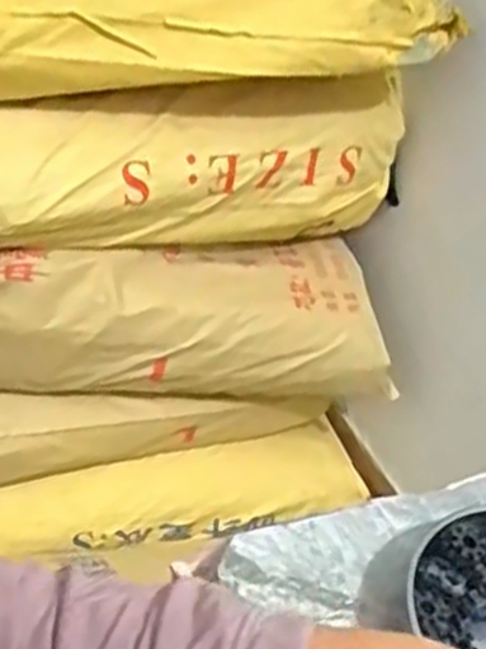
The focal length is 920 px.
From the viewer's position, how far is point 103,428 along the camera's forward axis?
1230mm

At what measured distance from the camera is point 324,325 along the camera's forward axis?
1.254m

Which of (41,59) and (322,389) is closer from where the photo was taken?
(41,59)

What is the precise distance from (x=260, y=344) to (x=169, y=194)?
0.238m

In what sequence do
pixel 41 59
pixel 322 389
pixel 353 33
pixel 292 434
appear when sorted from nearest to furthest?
pixel 41 59
pixel 353 33
pixel 322 389
pixel 292 434

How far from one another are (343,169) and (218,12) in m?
0.298

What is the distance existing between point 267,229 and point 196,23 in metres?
0.296

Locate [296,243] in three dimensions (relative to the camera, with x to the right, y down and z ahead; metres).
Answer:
(0.072, -0.110, 1.330)

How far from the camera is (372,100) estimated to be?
4.050 feet

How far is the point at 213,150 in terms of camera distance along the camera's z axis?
1.117 m

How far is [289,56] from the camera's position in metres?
1.059

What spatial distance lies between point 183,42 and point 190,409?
48.1 cm

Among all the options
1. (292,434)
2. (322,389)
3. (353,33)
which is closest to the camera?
(353,33)

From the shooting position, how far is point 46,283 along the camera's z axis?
3.489 feet

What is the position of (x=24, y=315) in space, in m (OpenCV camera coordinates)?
(-0.251, -0.010, 1.053)

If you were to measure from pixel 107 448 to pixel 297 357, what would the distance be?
293 millimetres

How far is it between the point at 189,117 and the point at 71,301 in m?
0.253

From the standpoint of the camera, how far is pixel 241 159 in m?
1.128

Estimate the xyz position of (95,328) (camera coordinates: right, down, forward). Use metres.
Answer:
(-0.177, 0.005, 1.102)

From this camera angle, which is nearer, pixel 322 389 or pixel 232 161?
pixel 232 161

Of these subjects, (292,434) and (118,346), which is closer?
(118,346)

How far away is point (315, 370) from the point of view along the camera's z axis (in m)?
1.247

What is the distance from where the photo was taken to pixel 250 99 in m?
1.150
